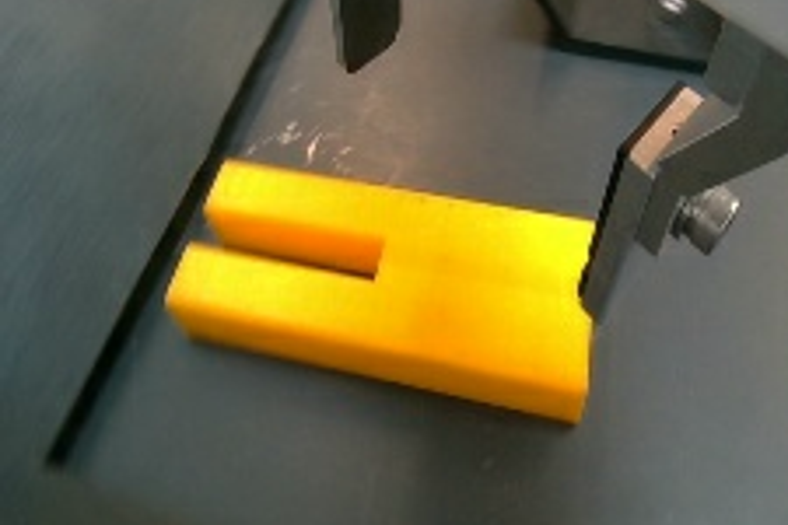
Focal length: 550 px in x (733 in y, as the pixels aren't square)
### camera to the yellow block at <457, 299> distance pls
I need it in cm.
approx. 18.9cm

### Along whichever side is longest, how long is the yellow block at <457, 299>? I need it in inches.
approx. 5.7in

